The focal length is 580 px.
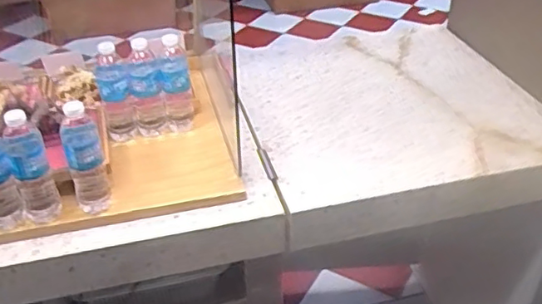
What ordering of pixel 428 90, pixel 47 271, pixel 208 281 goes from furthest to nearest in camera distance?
pixel 428 90 > pixel 208 281 > pixel 47 271

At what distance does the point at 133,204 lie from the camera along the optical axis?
114.3 centimetres

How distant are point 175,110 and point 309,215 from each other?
425 mm

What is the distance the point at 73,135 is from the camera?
107.0 cm

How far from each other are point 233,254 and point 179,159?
0.767 feet

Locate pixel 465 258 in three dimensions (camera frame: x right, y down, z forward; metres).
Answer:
(0.756, 0.416, 2.258)

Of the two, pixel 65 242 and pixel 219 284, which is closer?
pixel 65 242

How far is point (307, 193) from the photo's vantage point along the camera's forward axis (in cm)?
118.7

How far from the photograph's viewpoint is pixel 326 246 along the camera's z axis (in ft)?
4.09

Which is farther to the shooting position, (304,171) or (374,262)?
(374,262)

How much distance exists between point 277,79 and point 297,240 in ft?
2.14

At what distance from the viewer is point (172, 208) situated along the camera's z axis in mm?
1151

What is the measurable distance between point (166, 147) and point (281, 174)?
0.27 m

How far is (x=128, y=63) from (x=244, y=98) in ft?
1.22

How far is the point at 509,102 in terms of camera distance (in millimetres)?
1497

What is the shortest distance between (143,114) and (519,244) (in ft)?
4.89

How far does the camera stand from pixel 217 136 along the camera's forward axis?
131.2 cm

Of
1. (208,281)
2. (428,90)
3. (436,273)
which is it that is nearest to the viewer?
(208,281)

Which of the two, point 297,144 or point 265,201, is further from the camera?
point 297,144

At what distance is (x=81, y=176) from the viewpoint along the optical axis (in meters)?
1.12

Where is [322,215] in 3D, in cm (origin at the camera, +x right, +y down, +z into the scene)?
(10.3, 12.6, 115.1)

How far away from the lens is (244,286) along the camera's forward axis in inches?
49.50

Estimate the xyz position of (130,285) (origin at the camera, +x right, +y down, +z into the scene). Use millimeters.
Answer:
(-280, 266, 1158)
